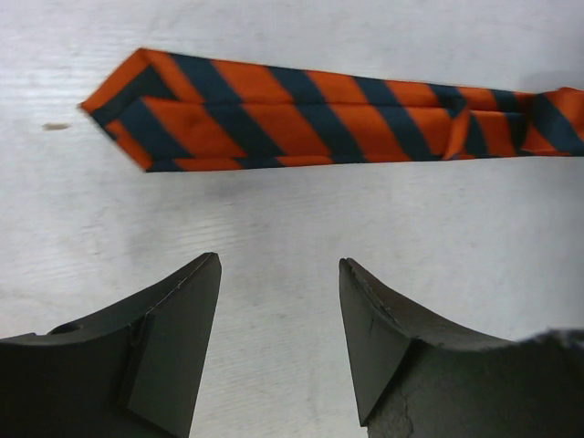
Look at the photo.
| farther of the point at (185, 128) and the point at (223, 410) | point at (223, 410) |
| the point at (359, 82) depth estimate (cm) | 24.3 |
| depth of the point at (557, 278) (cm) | 37.2 |
